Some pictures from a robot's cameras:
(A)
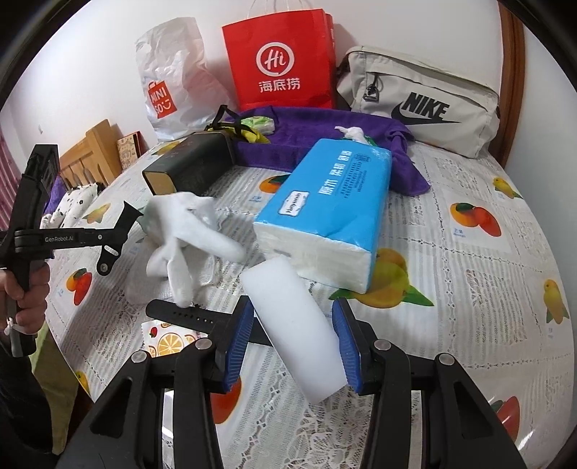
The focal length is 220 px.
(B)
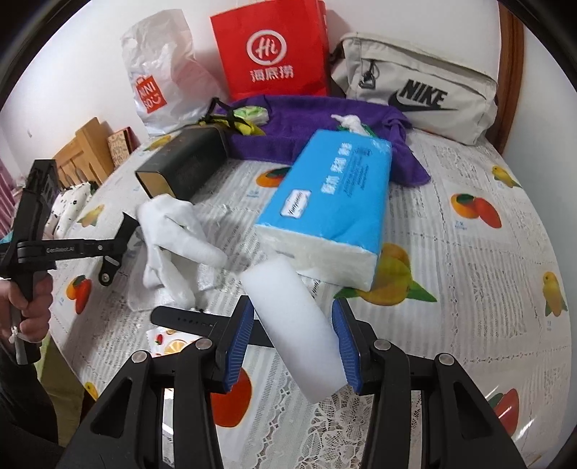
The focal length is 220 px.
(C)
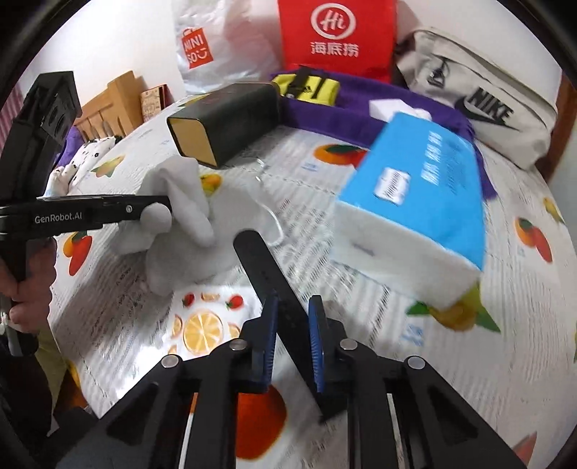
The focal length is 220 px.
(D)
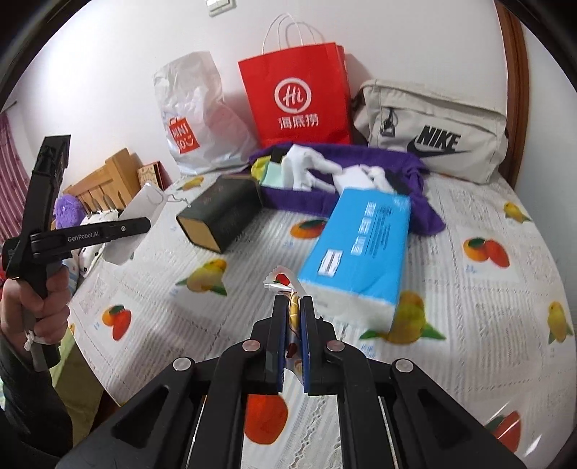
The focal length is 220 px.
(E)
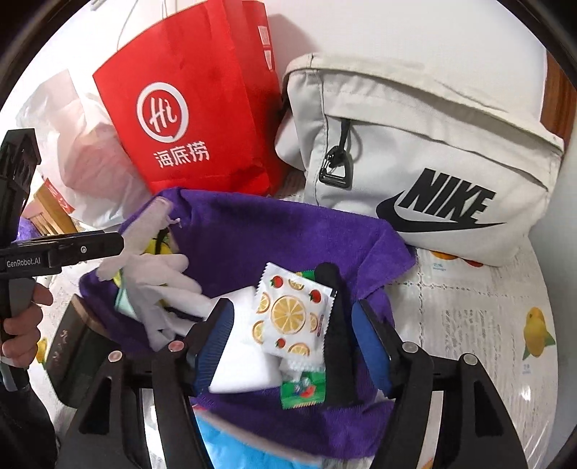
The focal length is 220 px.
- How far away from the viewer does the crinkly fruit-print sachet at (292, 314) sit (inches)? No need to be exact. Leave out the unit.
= 6
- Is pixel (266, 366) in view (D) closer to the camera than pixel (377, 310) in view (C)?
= yes
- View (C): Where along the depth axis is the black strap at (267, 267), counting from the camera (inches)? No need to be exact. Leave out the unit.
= 6
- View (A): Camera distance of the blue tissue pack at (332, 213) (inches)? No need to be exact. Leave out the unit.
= 6
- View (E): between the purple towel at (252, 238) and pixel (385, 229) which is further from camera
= purple towel at (252, 238)
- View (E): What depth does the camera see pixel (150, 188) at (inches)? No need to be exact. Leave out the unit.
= 13
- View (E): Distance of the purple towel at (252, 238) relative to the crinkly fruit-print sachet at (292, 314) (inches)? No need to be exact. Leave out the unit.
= 5
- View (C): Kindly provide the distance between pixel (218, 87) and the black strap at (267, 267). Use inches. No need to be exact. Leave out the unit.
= 19
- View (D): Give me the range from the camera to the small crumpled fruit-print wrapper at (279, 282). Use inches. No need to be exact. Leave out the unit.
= 6
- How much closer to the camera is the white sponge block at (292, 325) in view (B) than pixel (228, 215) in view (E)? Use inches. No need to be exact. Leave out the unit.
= 7
